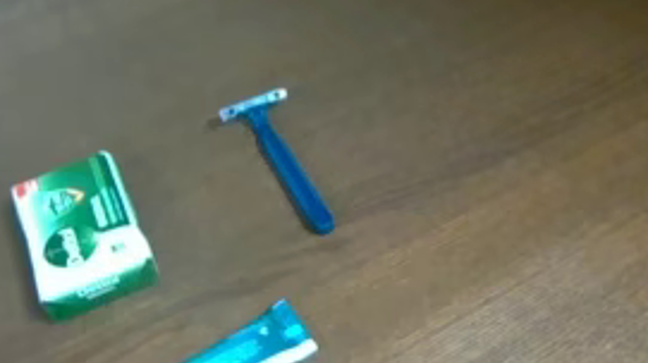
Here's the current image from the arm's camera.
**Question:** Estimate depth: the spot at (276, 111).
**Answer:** 51.6 cm

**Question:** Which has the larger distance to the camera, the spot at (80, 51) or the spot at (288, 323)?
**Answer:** The spot at (80, 51)

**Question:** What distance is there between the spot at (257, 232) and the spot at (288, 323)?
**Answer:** 6.8 cm

